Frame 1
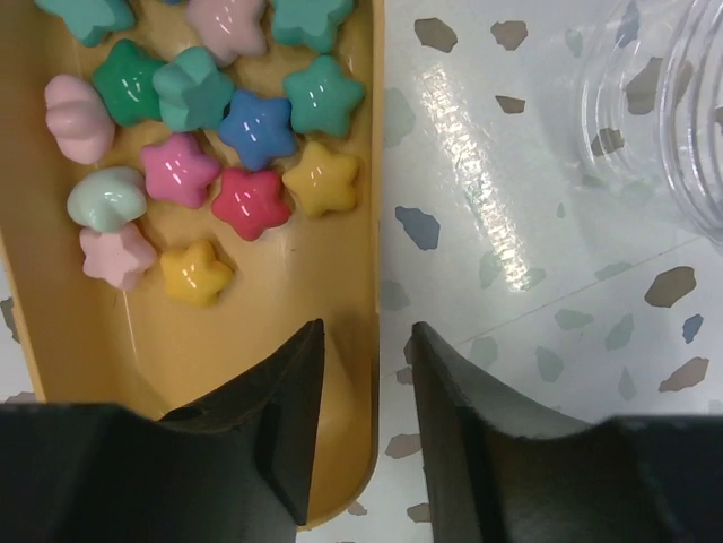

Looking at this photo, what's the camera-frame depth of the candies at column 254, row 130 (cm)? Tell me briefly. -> I'd say 13.0 centimeters.
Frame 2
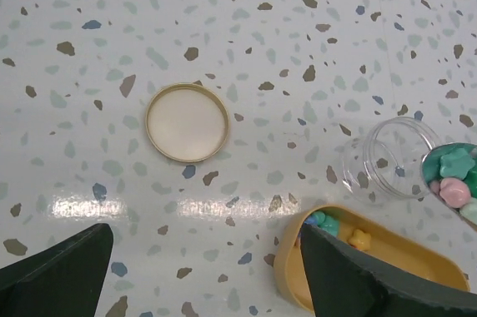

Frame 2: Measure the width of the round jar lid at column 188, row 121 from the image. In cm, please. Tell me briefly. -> I'd estimate 8.7 centimeters.
